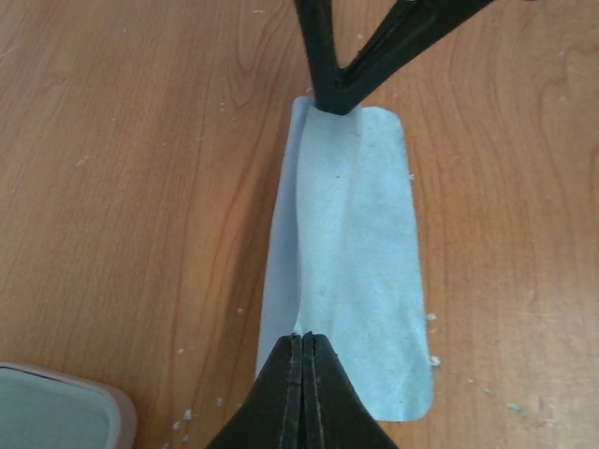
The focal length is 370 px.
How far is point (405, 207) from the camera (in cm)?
16.2
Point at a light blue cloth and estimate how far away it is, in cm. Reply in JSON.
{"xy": [343, 281], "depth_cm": 15.0}
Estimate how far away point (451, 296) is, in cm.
14.6
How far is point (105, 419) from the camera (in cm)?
13.8
